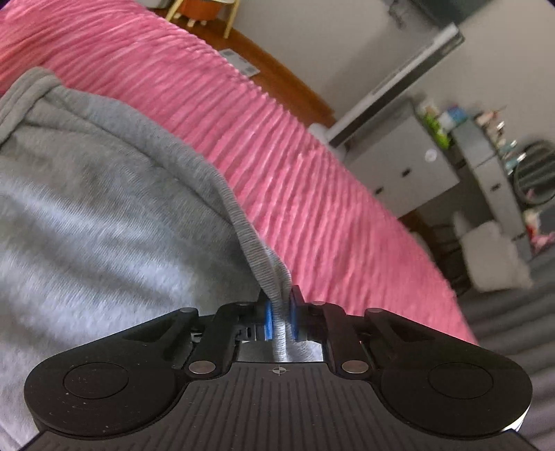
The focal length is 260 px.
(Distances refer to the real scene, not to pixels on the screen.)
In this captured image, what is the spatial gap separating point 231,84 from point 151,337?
0.930ft

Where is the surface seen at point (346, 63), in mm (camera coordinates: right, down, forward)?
(405, -1019, 1309)

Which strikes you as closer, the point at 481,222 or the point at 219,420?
the point at 219,420

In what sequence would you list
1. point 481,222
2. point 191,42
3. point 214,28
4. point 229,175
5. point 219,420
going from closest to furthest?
point 219,420 < point 229,175 < point 191,42 < point 481,222 < point 214,28

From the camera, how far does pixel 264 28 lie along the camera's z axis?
1.315m

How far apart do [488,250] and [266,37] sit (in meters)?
1.842

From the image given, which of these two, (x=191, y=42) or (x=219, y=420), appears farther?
(x=191, y=42)

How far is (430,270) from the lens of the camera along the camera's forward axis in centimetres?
39.5

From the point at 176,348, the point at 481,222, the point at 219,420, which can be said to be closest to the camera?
the point at 219,420

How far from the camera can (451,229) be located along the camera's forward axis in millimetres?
1333

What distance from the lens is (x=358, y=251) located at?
29.3cm

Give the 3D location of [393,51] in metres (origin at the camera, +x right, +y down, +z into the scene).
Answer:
(0.668, -1.048, 1.146)

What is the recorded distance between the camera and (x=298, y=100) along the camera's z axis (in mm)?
1535

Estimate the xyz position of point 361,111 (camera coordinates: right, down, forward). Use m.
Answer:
(0.449, -0.649, 1.273)

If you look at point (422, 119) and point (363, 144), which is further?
point (363, 144)

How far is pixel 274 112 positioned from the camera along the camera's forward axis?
0.948ft

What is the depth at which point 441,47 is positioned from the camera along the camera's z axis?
84.9 centimetres

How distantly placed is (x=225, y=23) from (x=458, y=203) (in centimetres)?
197.5

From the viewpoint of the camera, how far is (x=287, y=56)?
140.6 cm

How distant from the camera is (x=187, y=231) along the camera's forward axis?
17.5cm

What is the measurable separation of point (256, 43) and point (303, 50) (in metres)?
0.339

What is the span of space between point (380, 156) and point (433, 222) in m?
0.554

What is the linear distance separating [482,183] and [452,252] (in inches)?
21.27
